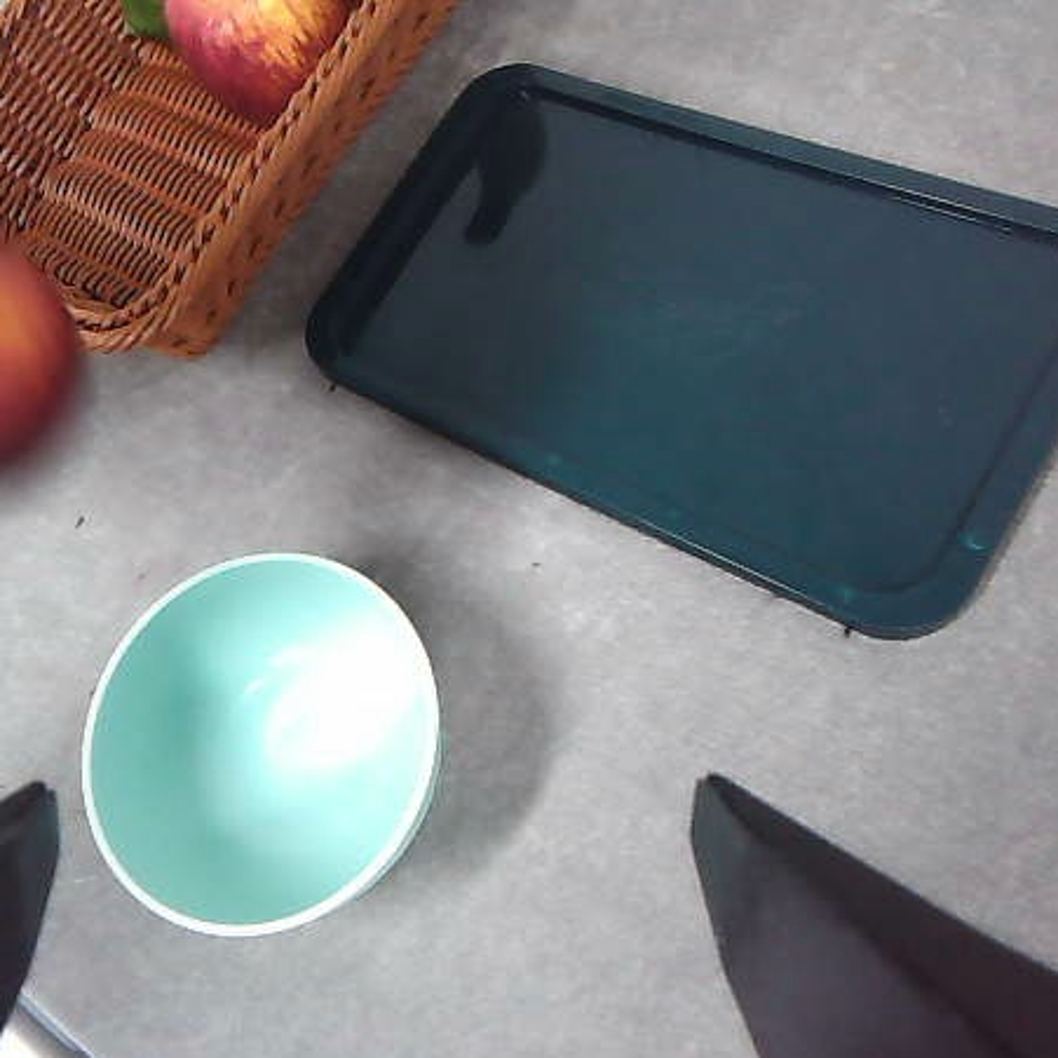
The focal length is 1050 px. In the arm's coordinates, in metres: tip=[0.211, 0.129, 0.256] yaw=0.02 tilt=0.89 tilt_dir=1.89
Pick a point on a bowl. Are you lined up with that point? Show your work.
Bowl: pixel (259, 756)
Where the gripper would land if it went straight down: (638, 984)
Offset right in the picture ≈ -0.125 m
Offset up in the picture ≈ 0.079 m
Picture right, in the arm's axes = (cos(yaw), sin(yaw)) = (cos(0.02), sin(0.02)) = (1.000, 0.020)
Picture up, in the arm's axes = (-sin(yaw), cos(yaw)) = (-0.020, 1.000)
Move = offset right × picture right + offset up × picture up = -0.125 × (1.000, 0.020) + 0.079 × (-0.020, 1.000) = (-0.127, 0.076) m
New position = tip + move = (0.211, 0.129) + (-0.127, 0.076) = (0.084, 0.205) m
Distance to move = √((-0.127)² + 0.076²) = 0.148 m
Lined up (within 0.02 m)? 0.148 ≥ 0.02, so no
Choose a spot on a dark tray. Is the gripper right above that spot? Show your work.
Dark tray: pixel (796, 357)
Where the gripper would land if it went straight down: (638, 984)
Offset right in the picture ≈ 0.078 m
Offset up in the picture ≈ 0.202 m
Picture right, in the arm's axes = (cos(yaw), sin(yaw)) = (cos(0.02), sin(0.02)) = (1.000, 0.020)
Picture up, in the arm's axes = (-sin(yaw), cos(yaw)) = (-0.020, 1.000)
Move = offset right × picture right + offset up × picture up = 0.078 × (1.000, 0.020) + 0.202 × (-0.020, 1.000) = (0.074, 0.204) m
New position = tip + move = (0.211, 0.129) + (0.074, 0.204) = (0.285, 0.333) m
Distance to move = √(0.074² + 0.204²) = 0.217 m
Lined up (within 0.02 m)? 0.217 ≥ 0.02, so no
